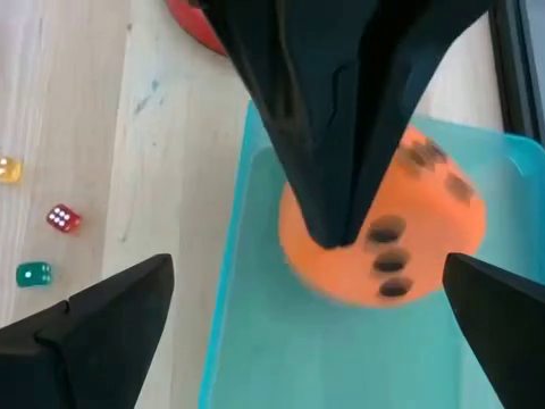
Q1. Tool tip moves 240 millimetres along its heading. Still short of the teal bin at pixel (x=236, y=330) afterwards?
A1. nope

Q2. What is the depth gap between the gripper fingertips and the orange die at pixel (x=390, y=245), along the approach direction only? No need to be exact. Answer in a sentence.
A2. In the gripper's forward direction, the gap from the tips to the orange die at pixel (x=390, y=245) measures 54 millimetres.

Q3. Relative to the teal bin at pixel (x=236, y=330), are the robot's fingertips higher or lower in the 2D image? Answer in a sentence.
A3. In the 2D image, the robot's fingertips appear higher than the teal bin at pixel (x=236, y=330).

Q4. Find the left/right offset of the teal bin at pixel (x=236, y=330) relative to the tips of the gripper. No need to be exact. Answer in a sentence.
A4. Measured left/right from the fingertips, the teal bin at pixel (x=236, y=330) sits 35 millimetres left.

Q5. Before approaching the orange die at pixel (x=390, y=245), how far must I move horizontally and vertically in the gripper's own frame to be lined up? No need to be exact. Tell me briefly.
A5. Go 42 millimetres right and 20 millimetres down.

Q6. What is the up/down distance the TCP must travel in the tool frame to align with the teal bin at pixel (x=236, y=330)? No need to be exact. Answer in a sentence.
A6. In the wrist camera image, the vertical offset of the teal bin at pixel (x=236, y=330) from the gripper's pointing line is 103 millimetres down.

